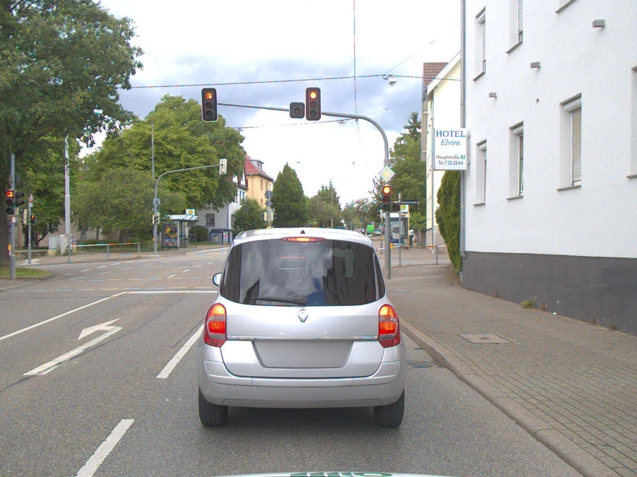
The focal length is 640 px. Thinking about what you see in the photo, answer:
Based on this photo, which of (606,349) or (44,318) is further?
(44,318)

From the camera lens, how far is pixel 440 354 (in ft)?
26.6

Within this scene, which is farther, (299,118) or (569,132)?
(299,118)

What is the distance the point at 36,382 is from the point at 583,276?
8.17 m

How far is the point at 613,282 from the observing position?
31.2 ft

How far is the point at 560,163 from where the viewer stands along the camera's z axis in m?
11.2

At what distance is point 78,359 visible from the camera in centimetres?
772

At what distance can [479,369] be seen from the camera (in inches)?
282

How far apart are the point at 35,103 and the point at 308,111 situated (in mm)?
9564

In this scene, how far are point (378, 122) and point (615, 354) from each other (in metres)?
14.9

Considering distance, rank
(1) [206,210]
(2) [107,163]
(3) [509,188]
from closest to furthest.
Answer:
(3) [509,188]
(2) [107,163]
(1) [206,210]

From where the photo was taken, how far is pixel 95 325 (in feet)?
35.5

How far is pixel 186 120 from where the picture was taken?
68267 mm

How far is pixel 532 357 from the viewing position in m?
7.60

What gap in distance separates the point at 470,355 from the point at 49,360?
513 cm

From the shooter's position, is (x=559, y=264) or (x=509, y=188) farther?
(x=509, y=188)

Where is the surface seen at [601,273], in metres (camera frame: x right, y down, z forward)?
(4.28, 0.51, 9.81)

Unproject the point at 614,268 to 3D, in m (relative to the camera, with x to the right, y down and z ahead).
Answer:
(4.32, 0.42, 9.48)

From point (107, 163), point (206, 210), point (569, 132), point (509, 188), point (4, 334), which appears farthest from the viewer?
point (206, 210)

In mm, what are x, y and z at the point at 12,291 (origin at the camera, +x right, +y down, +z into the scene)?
(-8724, 1461, 18212)

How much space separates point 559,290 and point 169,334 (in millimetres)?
6634

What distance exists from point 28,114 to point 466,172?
1485 cm

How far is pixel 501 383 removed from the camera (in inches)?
255
